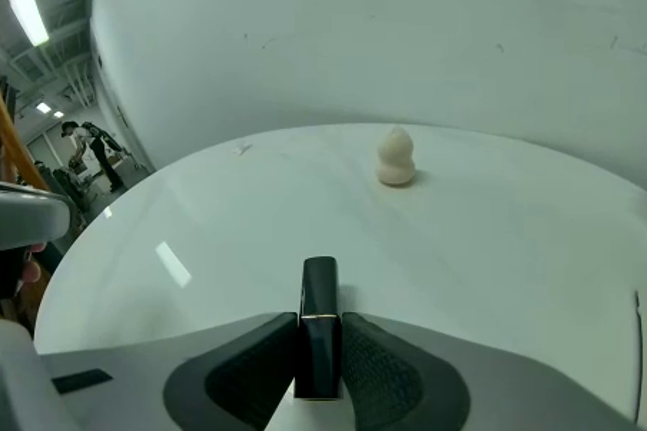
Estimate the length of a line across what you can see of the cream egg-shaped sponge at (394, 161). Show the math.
Actual span ≈ 5.6 cm
Endpoints: (391, 129), (397, 186)
Span in the image = √((397 - 391)² + (186 - 129)²) = 57 px
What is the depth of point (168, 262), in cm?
19.4
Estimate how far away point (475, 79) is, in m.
0.233
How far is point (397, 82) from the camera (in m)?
0.305
